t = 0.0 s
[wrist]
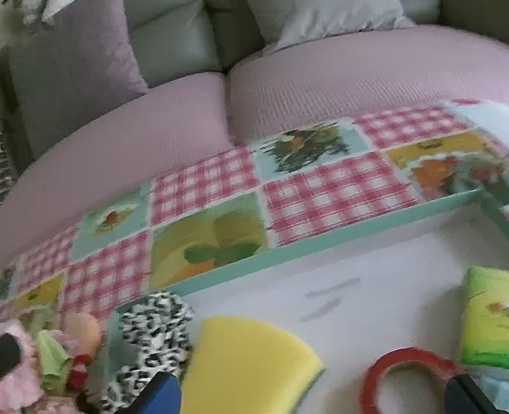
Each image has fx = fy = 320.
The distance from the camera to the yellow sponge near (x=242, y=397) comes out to 14 cm.
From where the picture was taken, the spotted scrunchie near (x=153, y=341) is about 16 cm away.
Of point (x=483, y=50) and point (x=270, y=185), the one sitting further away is point (x=483, y=50).
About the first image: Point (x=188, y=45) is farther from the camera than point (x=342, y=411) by 68 cm.
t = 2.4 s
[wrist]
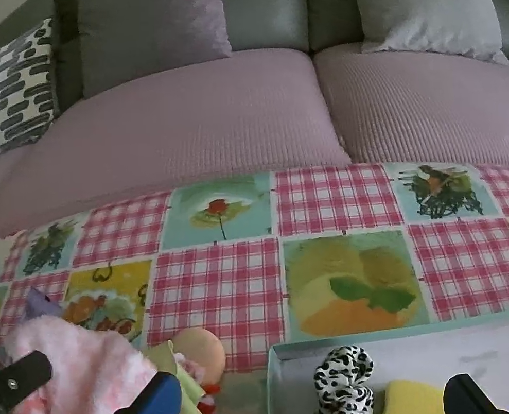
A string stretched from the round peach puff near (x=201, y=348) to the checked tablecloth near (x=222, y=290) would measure 6 cm.
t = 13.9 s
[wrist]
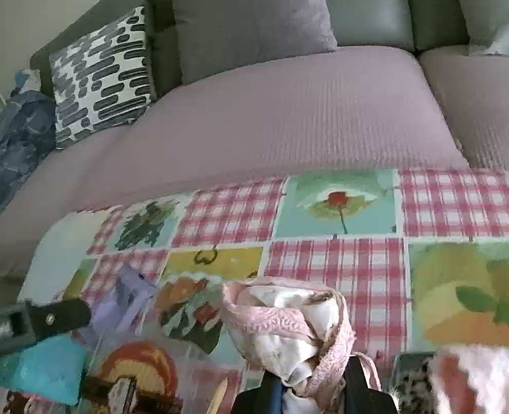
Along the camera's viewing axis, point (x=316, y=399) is 9 cm out.
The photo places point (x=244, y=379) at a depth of 21 cm.
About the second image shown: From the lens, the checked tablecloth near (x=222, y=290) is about 27 cm away.
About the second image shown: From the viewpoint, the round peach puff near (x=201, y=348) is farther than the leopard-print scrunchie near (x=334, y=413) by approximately 7 cm.
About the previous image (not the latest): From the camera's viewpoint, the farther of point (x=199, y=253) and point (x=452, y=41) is point (x=452, y=41).
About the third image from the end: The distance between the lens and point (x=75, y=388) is 20 cm.
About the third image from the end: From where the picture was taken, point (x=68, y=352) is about 20 cm away.
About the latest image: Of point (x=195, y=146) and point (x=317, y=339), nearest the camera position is point (x=317, y=339).
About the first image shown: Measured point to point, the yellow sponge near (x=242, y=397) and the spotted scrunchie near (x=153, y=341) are 6 cm apart.
